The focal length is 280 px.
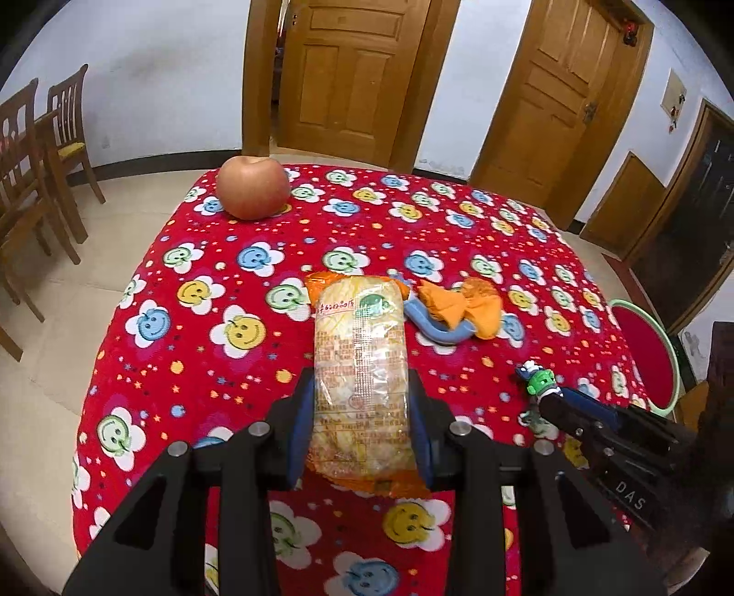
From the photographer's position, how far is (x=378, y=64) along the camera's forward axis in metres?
1.145

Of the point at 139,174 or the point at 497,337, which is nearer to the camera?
the point at 497,337

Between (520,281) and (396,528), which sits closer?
(396,528)

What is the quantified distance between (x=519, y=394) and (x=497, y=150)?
1.871 metres

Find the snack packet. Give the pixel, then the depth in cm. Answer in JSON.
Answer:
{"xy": [360, 381], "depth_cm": 10.5}

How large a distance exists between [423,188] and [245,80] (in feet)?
4.419

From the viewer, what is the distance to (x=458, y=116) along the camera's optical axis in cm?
118.9

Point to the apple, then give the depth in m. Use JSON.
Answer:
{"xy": [253, 193], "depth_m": 0.233}

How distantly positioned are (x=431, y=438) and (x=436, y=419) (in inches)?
0.39

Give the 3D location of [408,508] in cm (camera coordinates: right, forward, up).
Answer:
(2.5, 12.5, -11.4)

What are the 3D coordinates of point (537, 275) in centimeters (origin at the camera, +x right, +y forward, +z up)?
(20.4, 28.5, 3.3)

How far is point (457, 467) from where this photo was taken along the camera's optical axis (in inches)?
2.56

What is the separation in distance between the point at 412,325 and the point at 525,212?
0.345 m

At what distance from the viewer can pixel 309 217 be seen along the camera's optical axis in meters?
0.270

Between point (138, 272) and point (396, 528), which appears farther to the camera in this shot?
point (138, 272)

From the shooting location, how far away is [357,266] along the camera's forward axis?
0.778ft

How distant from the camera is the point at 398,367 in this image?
4.24 inches

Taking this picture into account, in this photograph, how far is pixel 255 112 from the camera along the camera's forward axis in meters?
1.159

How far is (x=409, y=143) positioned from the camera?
134.1cm

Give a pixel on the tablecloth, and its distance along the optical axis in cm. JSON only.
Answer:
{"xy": [220, 257], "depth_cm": 21.7}
